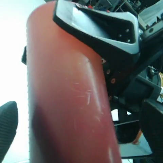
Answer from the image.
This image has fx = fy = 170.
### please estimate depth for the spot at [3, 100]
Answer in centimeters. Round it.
about 31 centimeters

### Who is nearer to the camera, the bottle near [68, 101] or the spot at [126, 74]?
the bottle near [68, 101]

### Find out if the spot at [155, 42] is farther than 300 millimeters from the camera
nope

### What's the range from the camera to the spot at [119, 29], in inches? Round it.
about 6 inches

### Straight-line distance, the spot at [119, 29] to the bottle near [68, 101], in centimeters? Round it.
about 8 centimeters

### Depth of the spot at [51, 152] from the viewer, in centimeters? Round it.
about 10 centimeters

